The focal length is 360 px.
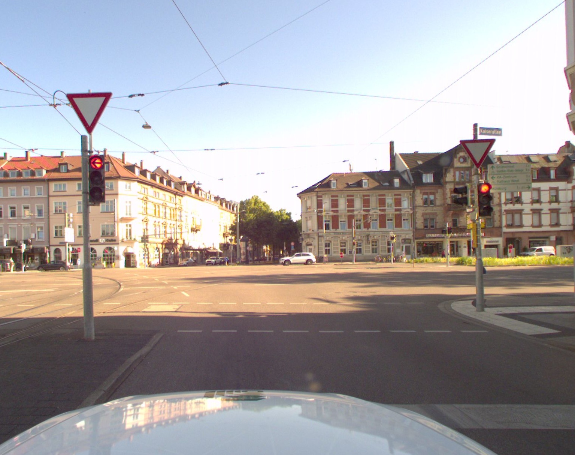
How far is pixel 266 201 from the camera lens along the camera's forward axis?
72.2m

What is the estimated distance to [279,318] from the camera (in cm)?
827

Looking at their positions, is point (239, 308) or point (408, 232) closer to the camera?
point (239, 308)

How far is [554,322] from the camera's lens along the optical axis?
808cm

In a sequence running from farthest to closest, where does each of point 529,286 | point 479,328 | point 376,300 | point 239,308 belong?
1. point 529,286
2. point 376,300
3. point 239,308
4. point 479,328

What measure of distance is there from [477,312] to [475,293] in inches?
176

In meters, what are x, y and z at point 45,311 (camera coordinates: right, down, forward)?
(-6.36, 2.16, 8.57)

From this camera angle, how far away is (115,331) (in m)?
6.39

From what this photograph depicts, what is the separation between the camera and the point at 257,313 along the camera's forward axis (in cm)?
883

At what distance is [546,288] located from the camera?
15.5 metres

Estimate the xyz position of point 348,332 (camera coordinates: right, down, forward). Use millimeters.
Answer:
(1108, 1982, 7119)

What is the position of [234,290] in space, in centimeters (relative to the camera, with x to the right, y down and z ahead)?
(-212, 243, 1392)

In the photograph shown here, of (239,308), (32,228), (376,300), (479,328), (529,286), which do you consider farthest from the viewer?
(32,228)

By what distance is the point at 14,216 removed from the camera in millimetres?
51946

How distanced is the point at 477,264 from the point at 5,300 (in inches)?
1248

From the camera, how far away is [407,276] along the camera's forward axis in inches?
847

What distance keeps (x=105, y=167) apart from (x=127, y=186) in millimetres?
55080

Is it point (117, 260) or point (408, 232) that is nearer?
point (117, 260)

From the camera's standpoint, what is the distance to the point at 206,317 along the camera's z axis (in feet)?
26.8

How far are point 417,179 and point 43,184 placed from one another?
5984cm

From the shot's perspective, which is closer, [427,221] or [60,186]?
[60,186]

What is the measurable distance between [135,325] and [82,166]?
3225 mm

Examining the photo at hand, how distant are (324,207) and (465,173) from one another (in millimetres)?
22347
